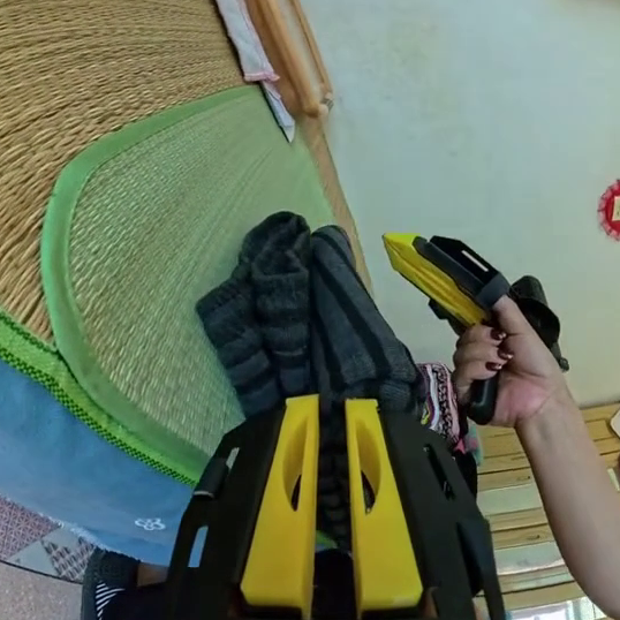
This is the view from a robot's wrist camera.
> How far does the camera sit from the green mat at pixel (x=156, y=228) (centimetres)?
~20.3 centimetres.
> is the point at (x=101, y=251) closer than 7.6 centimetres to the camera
No.
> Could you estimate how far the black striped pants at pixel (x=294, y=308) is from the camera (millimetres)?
~225 millimetres.
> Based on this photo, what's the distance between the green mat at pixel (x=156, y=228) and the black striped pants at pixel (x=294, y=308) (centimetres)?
~10.7 centimetres.
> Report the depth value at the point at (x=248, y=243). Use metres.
~0.310 metres.
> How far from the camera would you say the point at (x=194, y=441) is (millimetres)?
~184 millimetres.
